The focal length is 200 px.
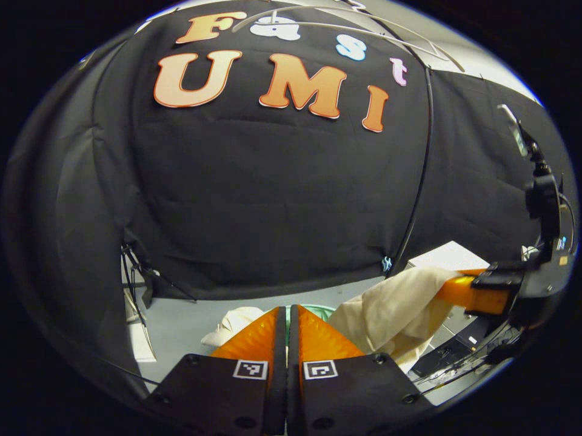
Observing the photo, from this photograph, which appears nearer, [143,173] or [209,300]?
[143,173]

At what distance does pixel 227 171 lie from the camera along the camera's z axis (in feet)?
2.024

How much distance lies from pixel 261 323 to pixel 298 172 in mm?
641

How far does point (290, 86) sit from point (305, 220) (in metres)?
0.599

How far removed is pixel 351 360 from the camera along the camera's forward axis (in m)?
0.064

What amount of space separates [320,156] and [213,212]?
46.2cm

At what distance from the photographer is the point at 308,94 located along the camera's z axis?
0.555m

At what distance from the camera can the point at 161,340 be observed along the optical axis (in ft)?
1.847

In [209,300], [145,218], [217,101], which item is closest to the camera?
[217,101]

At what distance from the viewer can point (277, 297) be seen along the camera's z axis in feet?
3.200

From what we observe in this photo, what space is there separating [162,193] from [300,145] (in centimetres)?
53.6

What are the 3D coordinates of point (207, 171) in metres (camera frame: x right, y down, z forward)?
(-0.284, -0.180, 0.599)

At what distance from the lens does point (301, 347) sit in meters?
0.083

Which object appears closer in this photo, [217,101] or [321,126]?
[217,101]

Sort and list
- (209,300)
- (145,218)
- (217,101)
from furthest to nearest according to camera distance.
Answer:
(209,300) → (145,218) → (217,101)

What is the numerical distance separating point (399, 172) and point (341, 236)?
468 millimetres

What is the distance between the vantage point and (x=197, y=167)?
581 mm

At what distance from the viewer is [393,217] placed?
953 mm

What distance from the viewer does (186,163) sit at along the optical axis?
563 millimetres

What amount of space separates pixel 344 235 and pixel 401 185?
0.422 meters

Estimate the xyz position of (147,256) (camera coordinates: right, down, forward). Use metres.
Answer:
(-0.632, 0.190, 0.667)

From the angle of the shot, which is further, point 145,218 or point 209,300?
point 209,300

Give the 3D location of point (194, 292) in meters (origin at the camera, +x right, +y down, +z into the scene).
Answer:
(-0.508, 0.446, 0.860)
